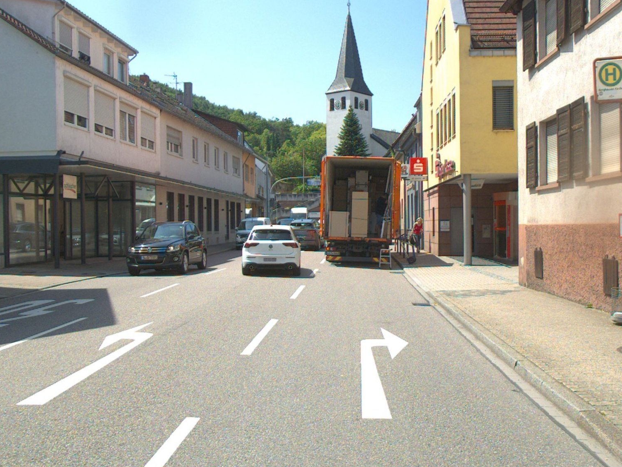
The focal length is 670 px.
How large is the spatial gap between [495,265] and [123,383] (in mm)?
18097

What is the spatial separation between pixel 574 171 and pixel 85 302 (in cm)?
1025

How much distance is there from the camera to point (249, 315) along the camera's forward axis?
11337 mm

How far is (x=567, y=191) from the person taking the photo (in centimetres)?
1310

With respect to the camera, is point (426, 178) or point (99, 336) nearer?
point (99, 336)

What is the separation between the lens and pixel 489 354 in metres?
8.14

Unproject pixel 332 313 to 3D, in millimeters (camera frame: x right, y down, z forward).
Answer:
(370, 1354, 11798)

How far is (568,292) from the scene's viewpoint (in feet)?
42.6

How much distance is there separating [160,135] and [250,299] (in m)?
20.9

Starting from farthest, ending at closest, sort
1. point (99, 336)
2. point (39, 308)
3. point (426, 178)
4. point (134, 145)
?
point (426, 178), point (134, 145), point (39, 308), point (99, 336)

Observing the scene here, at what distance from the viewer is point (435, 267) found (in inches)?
915

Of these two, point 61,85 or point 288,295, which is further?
point 61,85

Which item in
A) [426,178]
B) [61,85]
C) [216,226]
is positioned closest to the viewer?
[61,85]

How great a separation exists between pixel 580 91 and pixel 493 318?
4694 millimetres

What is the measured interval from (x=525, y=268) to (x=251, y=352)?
985 centimetres

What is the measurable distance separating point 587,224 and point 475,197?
17.4 metres

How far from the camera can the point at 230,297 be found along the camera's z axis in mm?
13982

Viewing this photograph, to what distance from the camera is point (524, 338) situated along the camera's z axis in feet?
28.4

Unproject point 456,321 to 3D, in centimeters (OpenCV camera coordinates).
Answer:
(245, 140, 1119)

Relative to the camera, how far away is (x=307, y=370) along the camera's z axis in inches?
290

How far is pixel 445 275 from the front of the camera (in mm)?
19787

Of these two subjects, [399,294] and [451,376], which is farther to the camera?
[399,294]

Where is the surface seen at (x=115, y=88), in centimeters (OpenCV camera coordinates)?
(-793, -561, 2715)
